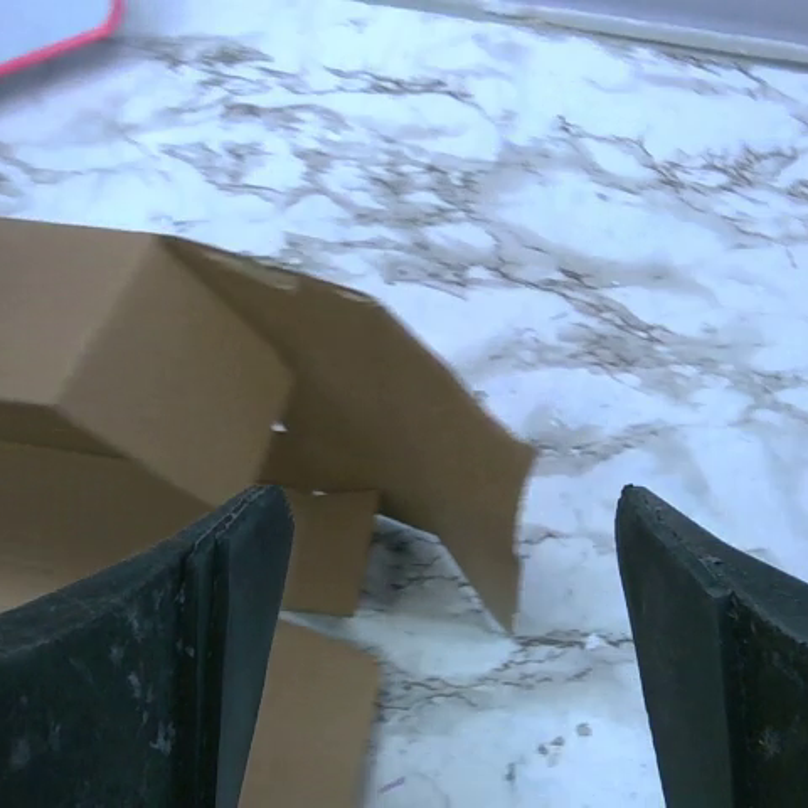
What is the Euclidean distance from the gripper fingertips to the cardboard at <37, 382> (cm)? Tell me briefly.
Around 10.3 centimetres, I'd say.
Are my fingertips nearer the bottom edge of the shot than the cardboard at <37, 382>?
Yes.
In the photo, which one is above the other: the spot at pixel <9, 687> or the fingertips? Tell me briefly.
The fingertips appear above the spot at pixel <9, 687> in the photo.
